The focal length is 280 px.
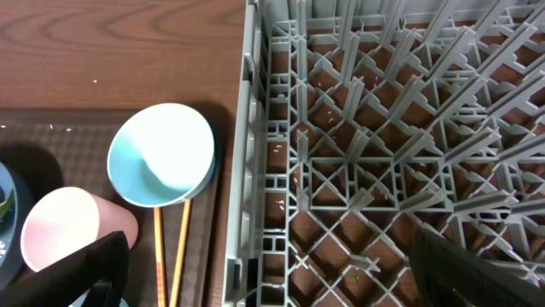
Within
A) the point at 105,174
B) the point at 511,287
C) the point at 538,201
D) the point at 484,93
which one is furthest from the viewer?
the point at 105,174

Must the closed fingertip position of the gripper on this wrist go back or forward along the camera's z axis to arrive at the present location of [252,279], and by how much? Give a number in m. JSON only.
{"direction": "back", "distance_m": 0.029}

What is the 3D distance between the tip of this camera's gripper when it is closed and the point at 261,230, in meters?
0.202

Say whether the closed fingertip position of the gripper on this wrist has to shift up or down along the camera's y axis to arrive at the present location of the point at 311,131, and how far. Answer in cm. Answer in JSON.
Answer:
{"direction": "up", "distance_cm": 5.9}

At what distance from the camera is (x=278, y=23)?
38.2 cm

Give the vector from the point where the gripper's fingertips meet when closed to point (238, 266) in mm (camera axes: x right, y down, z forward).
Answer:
(-25, 59, 131)

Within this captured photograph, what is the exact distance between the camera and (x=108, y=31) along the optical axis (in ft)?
1.451

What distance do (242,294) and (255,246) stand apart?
21.1 cm

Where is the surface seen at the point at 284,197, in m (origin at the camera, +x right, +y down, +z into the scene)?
(0.017, 0.051, 0.312)

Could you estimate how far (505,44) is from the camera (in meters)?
0.281

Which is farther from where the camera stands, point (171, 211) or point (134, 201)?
point (171, 211)

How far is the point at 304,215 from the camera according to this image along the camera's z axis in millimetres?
307

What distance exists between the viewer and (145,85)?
1.303 feet

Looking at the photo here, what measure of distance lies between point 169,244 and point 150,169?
9.3cm

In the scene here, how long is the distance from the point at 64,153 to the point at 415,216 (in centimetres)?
44.7

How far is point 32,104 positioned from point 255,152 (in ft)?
1.224

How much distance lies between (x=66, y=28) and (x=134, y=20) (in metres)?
0.120

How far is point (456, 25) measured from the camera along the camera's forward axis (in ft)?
1.190

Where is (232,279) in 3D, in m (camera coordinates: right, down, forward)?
(-0.029, 0.099, 0.215)

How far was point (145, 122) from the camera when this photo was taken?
0.319 meters

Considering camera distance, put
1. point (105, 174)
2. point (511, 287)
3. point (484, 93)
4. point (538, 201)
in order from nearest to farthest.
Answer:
point (511, 287), point (538, 201), point (484, 93), point (105, 174)

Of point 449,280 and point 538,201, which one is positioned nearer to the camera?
point 449,280

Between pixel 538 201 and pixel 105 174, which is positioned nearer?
pixel 538 201

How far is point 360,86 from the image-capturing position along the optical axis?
0.260 metres

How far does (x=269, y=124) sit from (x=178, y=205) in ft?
0.481

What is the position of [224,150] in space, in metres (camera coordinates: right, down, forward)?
(-0.057, -0.002, 0.348)

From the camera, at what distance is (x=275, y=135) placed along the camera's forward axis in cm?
33.0
